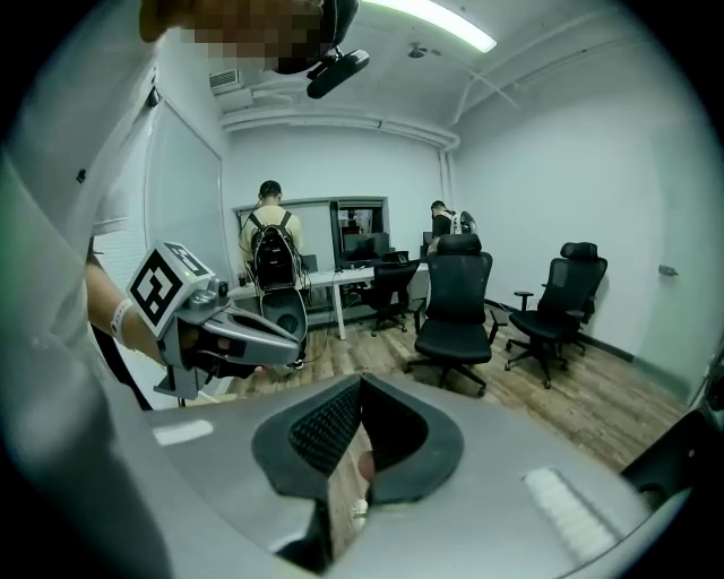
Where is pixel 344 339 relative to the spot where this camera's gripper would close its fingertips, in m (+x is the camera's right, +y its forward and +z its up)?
(-0.185, 1.957, -0.533)

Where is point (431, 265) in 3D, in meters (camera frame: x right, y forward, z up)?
(0.617, 1.411, 0.234)

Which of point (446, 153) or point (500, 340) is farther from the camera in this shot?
point (446, 153)

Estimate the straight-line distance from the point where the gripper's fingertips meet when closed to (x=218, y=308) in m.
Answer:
0.175

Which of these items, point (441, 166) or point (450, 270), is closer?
point (450, 270)

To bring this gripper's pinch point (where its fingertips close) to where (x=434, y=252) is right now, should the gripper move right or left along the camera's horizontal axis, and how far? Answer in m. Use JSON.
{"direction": "right", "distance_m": 0.664}

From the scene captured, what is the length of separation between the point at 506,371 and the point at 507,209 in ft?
7.321

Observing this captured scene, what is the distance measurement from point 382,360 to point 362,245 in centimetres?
145.6

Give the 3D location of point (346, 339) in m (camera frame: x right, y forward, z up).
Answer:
(-0.164, 2.059, -0.585)

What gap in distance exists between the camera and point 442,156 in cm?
249.7

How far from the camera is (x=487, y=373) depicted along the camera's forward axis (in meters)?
1.224

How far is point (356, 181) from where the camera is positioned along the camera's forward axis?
2.304m

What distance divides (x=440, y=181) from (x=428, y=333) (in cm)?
289.8

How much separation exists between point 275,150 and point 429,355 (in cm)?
304.0

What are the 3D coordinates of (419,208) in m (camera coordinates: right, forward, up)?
(0.994, 2.645, 1.410)

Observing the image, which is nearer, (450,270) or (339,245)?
(450,270)

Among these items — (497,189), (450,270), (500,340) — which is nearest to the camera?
(450,270)

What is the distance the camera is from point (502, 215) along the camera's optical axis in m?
2.020

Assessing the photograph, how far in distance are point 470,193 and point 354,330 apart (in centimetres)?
300.8

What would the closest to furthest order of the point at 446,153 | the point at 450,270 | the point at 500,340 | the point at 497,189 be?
the point at 450,270, the point at 500,340, the point at 497,189, the point at 446,153

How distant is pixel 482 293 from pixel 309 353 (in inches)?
70.43

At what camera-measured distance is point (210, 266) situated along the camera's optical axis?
1412mm

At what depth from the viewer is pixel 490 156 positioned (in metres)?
1.886

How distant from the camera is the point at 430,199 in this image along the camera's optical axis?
2.667 meters

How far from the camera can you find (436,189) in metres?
2.656

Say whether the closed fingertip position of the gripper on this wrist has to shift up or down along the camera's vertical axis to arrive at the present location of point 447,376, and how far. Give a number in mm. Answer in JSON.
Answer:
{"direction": "down", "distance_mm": 666}

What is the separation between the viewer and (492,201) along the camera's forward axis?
6.945ft
